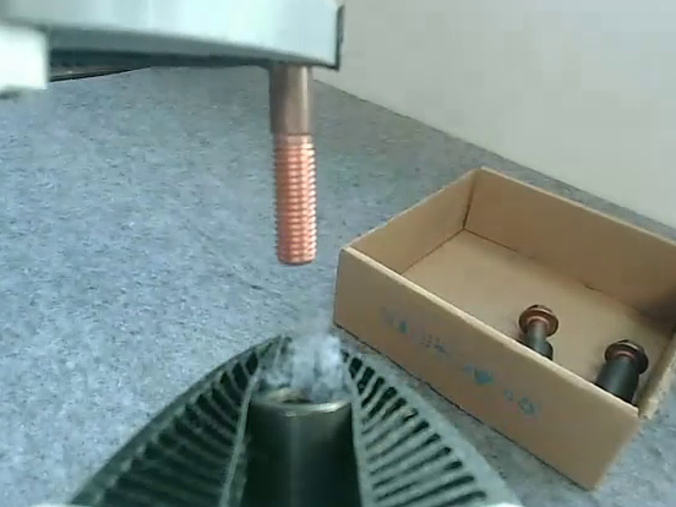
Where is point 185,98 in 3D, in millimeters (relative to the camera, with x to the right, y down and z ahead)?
(-160, -162, 579)

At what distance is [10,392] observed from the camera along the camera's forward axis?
25.7 centimetres

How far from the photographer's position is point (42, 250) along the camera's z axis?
1.133ft

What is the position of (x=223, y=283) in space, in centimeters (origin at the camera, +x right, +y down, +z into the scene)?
(-6.9, 1.8, 33.2)

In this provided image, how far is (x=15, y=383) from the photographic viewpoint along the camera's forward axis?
10.27 inches

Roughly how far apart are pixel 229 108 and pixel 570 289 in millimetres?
378

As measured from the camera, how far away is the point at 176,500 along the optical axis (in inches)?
3.16

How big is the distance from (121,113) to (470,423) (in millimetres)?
438

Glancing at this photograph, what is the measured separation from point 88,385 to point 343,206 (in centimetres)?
21.9

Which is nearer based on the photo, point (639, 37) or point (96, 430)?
point (96, 430)

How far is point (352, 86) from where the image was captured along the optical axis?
62.1 centimetres

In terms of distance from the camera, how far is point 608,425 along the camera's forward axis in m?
0.216

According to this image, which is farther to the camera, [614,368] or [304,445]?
[614,368]

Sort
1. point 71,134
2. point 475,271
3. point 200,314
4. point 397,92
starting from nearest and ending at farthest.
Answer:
point 200,314, point 475,271, point 71,134, point 397,92

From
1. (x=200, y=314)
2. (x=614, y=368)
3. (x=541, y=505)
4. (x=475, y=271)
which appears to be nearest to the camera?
(x=541, y=505)

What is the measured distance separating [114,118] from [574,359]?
44.6cm

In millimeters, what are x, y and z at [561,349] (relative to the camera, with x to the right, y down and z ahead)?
(122, 52, 302)

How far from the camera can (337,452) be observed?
99 mm

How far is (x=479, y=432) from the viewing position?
0.258 meters

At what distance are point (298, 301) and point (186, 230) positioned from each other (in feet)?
0.340

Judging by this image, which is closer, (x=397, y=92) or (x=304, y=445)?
(x=304, y=445)

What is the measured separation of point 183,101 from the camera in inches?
22.51

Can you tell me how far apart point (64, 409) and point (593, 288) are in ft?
0.997
